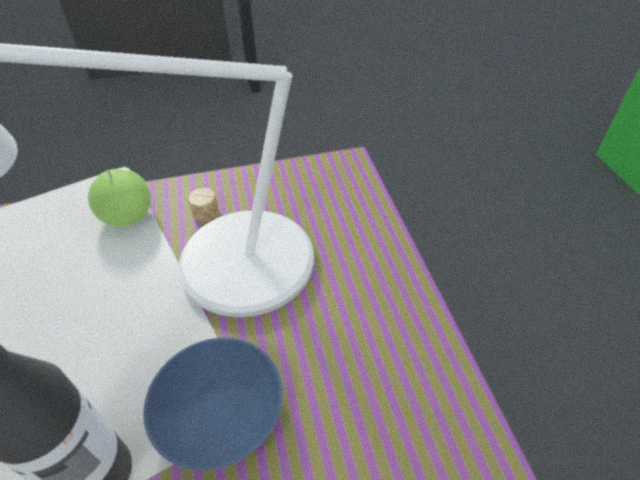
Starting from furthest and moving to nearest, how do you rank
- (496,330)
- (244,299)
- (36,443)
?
(496,330) → (244,299) → (36,443)

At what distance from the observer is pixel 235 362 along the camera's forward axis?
459 millimetres

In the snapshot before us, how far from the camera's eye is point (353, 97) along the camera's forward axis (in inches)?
90.35

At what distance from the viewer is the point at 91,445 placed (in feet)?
1.107

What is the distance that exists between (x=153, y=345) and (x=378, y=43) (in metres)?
2.563

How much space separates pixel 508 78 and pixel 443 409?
92.24 inches

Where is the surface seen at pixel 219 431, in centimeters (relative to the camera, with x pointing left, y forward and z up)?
(8.9, 42.1, -17.0)

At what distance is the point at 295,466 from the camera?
40.5cm

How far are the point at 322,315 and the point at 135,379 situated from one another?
19.6 centimetres

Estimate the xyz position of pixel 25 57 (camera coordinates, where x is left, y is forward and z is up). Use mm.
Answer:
(210, 338, 130)

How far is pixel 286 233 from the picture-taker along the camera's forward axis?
56.7 centimetres

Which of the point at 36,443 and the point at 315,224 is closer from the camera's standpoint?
the point at 36,443

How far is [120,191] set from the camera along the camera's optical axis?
55.8 centimetres

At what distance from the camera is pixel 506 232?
5.478 feet

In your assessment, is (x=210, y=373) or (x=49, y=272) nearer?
(x=210, y=373)

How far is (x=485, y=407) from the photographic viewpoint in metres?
0.438

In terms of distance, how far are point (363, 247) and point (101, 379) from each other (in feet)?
1.033

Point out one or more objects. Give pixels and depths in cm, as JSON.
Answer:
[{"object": "bowl", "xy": [212, 404], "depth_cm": 43.8}]
